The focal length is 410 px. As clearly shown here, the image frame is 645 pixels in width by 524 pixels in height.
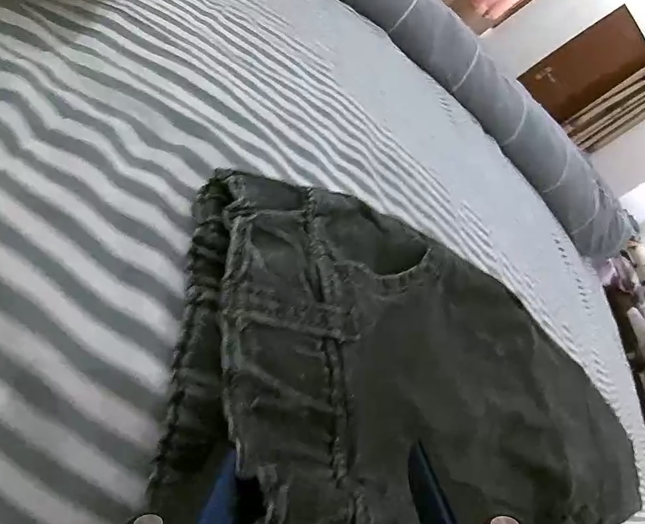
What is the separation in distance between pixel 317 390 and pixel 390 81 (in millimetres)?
436

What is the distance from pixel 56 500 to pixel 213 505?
4.4 centimetres

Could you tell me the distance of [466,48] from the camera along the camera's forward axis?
0.767 metres

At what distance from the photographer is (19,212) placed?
0.106m

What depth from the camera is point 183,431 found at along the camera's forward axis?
0.105 metres

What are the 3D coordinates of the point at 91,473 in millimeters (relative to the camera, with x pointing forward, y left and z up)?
(83, 61, -52)

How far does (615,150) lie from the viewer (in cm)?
301.7

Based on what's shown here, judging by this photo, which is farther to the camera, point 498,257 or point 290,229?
point 498,257

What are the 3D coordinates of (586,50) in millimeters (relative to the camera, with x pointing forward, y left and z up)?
(2702, -2262, 2003)

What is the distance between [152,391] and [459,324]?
0.184 m

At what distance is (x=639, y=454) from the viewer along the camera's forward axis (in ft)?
1.952

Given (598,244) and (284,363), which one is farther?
(598,244)

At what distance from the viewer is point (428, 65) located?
2.517ft

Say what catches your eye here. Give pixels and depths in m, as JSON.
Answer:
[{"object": "grey bolster", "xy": [455, 44], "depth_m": 0.757}, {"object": "pants", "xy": [356, 394], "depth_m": 0.148}]

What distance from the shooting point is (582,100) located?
3040 mm

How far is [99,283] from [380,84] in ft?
1.328

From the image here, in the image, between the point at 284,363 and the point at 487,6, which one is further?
the point at 487,6

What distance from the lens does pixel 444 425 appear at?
17.8cm
